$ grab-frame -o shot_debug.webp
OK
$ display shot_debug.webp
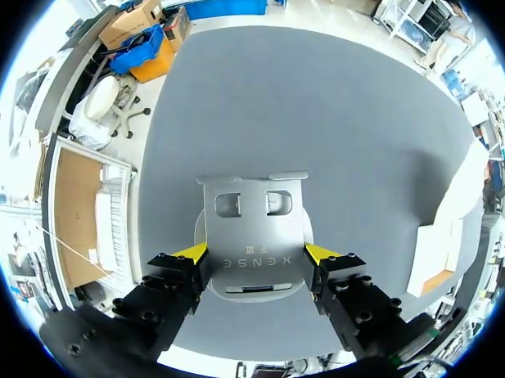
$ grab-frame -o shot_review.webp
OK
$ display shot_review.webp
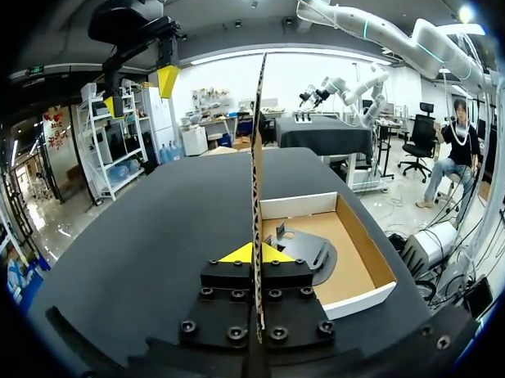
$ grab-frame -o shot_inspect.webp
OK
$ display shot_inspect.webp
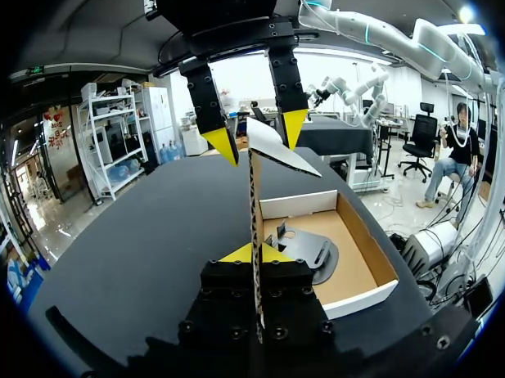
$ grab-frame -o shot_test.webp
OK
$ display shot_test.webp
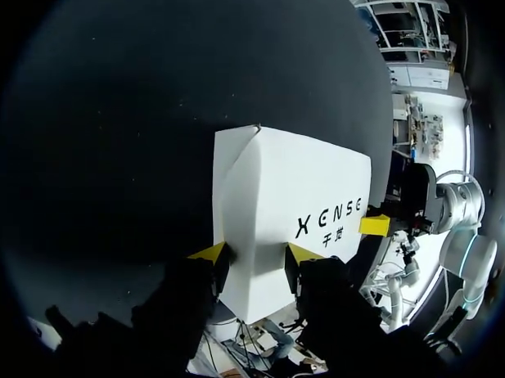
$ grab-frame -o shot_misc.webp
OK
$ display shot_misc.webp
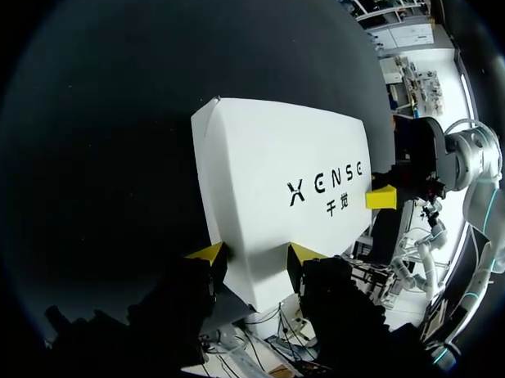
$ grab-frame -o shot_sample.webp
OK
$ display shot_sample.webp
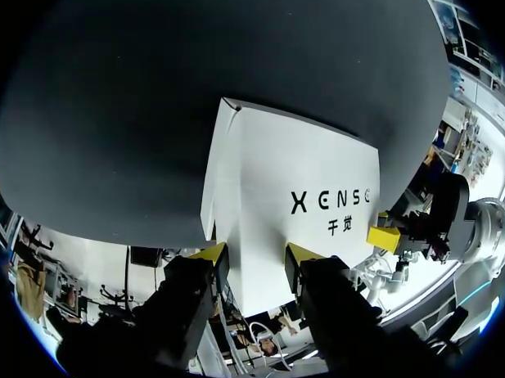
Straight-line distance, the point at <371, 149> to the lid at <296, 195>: 13.9 cm.
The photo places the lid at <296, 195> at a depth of 12.7 cm.
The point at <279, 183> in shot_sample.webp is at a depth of 11.9 cm.
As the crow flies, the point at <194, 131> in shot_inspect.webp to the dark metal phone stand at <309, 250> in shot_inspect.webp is 395.7 cm.
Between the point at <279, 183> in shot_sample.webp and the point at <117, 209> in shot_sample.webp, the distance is 18.8 cm.
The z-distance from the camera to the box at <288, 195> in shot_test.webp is 9.9 cm.
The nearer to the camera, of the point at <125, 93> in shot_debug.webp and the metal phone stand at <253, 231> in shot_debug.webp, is the metal phone stand at <253, 231> in shot_debug.webp.
